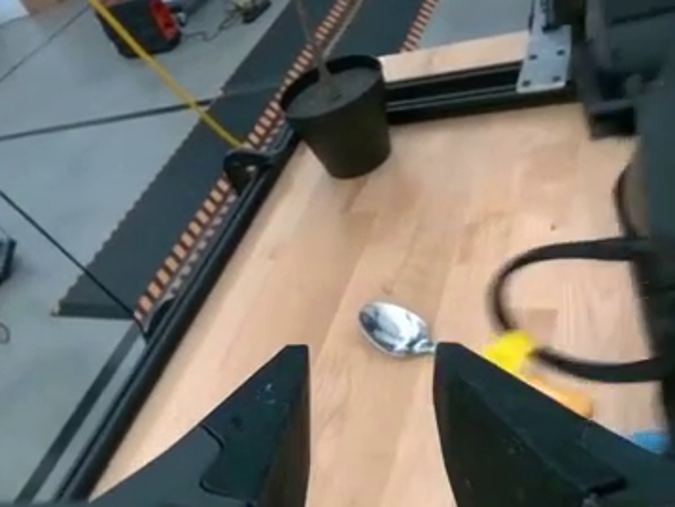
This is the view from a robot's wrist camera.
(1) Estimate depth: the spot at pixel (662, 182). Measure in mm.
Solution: about 179 millimeters
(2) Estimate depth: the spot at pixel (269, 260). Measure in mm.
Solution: about 654 millimeters
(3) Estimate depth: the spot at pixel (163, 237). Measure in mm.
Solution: about 2434 millimeters
